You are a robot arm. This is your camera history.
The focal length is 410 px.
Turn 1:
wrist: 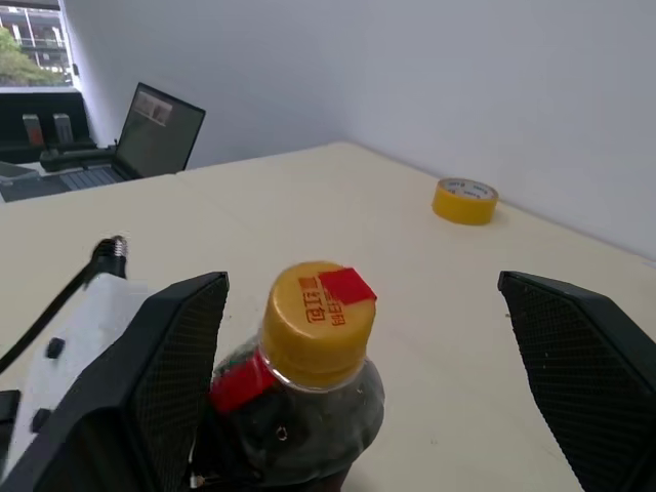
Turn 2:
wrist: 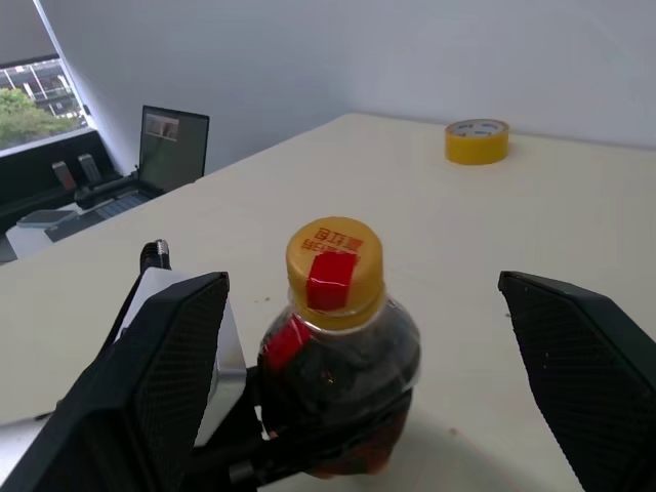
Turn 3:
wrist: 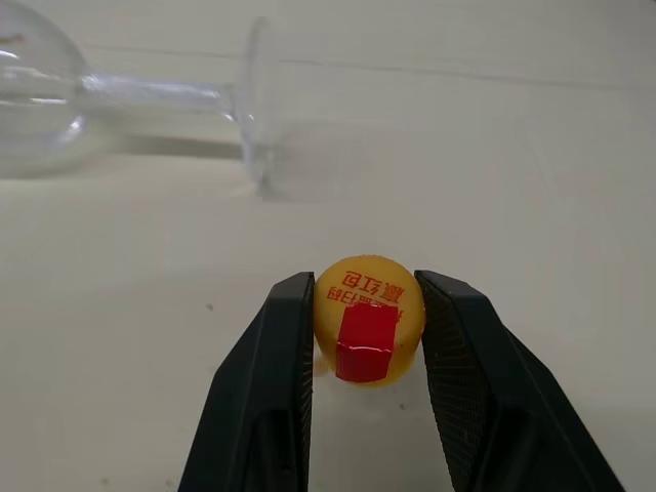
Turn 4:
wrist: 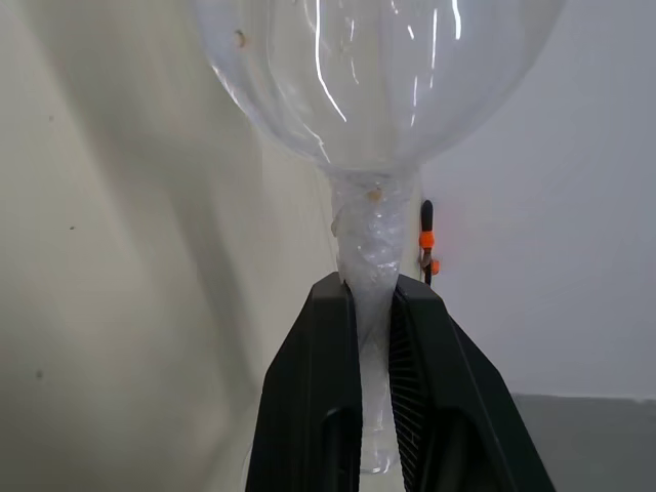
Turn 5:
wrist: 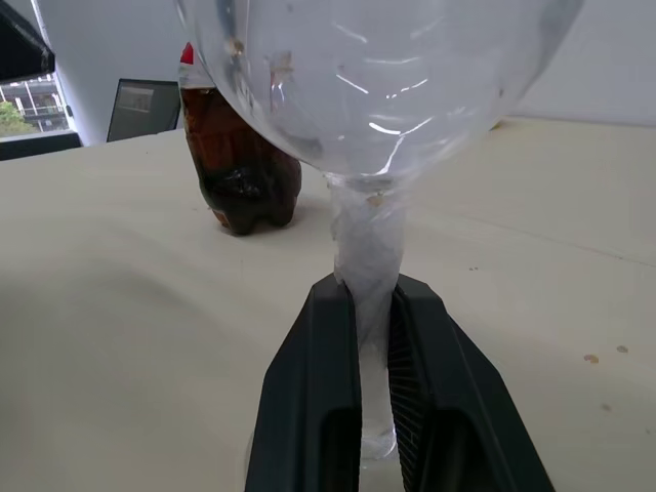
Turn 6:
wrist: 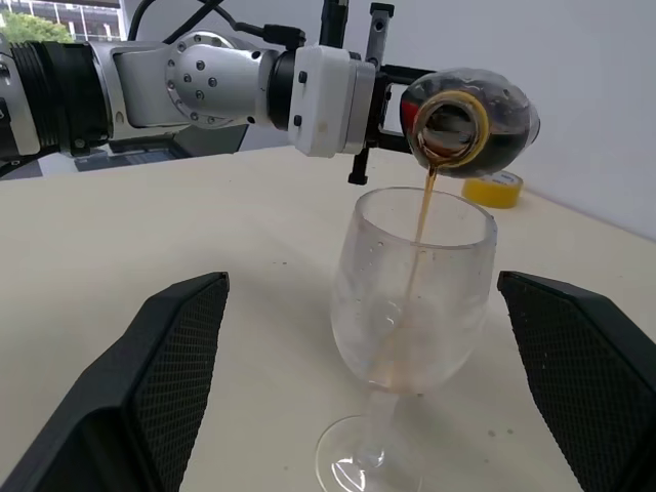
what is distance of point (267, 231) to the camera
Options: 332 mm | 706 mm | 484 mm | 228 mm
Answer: 484 mm
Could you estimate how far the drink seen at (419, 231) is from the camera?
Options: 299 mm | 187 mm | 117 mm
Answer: 187 mm
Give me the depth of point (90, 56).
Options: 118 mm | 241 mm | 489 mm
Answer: 241 mm
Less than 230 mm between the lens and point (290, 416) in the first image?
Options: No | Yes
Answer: Yes
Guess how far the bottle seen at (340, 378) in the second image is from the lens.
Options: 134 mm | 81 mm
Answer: 134 mm
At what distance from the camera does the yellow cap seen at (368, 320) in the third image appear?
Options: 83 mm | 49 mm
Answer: 83 mm
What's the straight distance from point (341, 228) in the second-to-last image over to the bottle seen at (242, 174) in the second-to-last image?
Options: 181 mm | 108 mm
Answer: 181 mm
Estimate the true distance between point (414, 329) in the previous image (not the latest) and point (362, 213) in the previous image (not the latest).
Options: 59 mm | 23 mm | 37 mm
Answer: 23 mm
